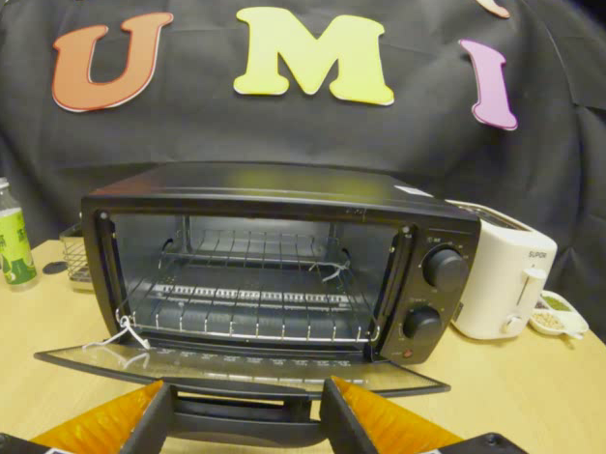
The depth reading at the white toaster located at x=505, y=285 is 318 mm.
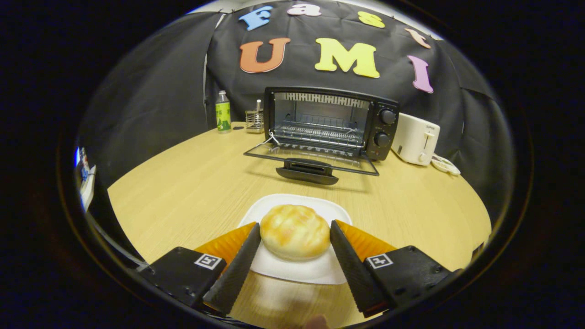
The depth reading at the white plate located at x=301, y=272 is 119 mm.
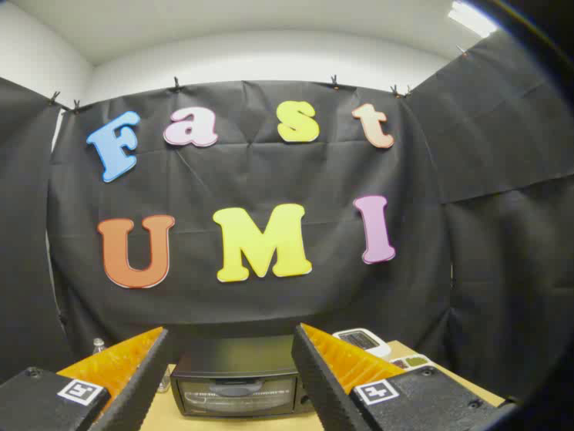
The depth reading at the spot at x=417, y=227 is 1063 mm.
